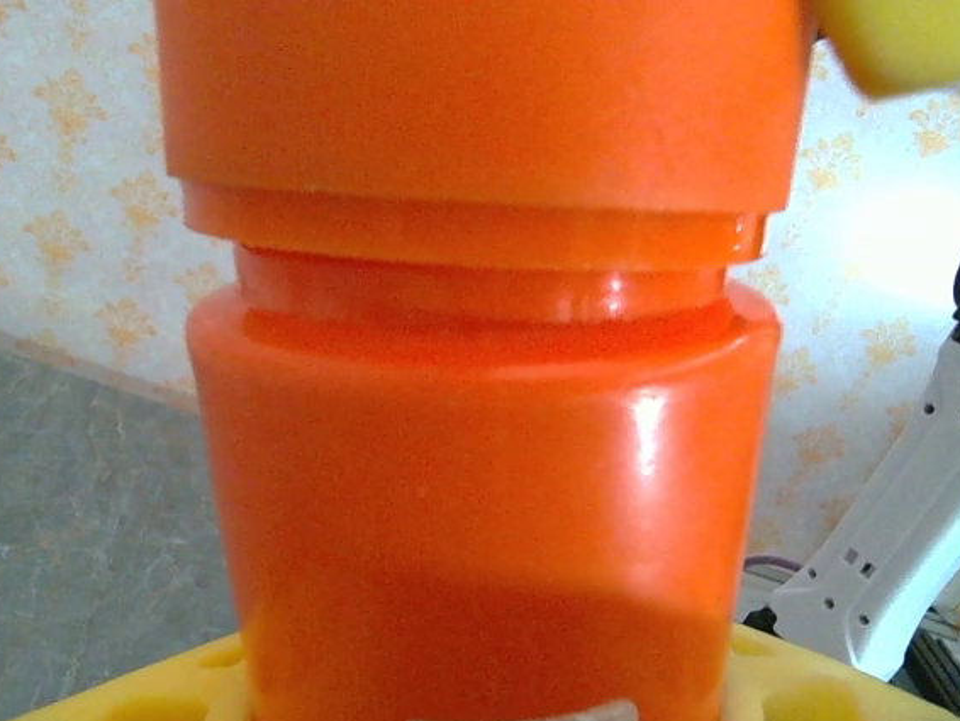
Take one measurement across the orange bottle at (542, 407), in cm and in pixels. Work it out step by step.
Physical size ~ 4.8 cm
Opposite edges: (200, 407), (767, 407)
Size in pixels = 767 - 200 = 567 px
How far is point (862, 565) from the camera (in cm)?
34.8
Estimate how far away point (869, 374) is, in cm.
66.5
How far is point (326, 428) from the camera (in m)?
0.05
